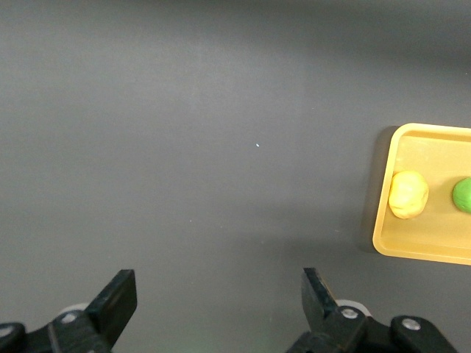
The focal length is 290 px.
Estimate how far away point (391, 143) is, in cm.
53.3
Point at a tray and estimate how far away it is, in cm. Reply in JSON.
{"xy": [436, 151], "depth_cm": 55.2}
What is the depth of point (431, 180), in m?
0.562
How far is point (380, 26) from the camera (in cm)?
52.5
